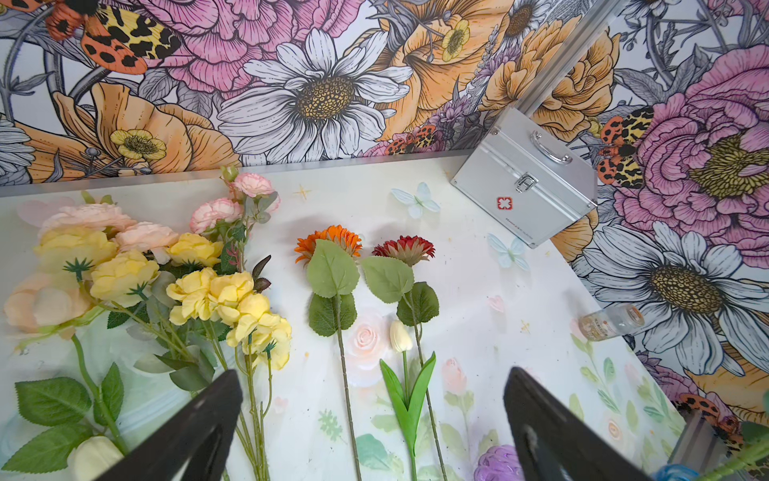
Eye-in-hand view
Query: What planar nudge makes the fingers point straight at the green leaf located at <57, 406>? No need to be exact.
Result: Left by 12 in, down by 6 in.
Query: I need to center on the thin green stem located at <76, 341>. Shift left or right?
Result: Left.
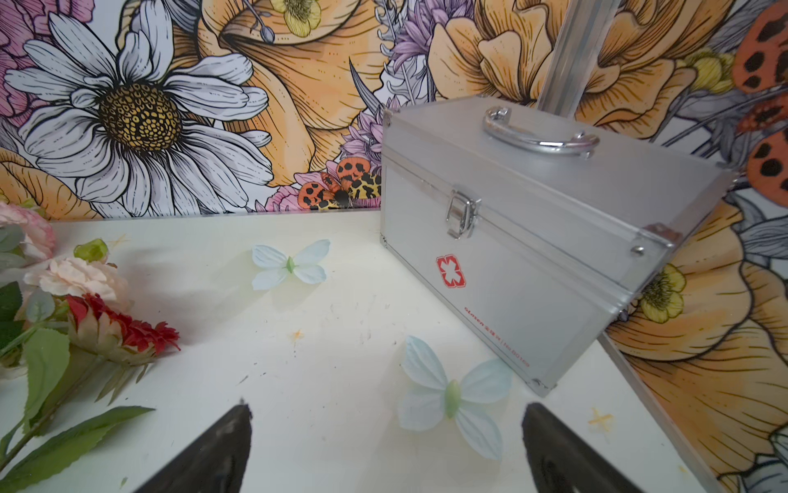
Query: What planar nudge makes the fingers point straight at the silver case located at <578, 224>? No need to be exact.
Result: Right by 5 in, up by 1 in.
